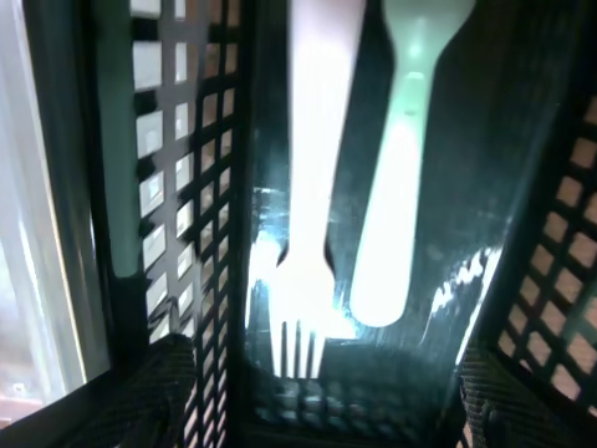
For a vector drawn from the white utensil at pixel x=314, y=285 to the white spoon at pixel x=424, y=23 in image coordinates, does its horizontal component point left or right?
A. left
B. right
B.
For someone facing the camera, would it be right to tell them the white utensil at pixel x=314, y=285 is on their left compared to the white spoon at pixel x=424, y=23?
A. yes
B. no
B.
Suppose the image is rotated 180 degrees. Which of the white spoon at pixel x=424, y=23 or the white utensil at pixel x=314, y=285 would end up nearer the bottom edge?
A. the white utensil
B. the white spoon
B.
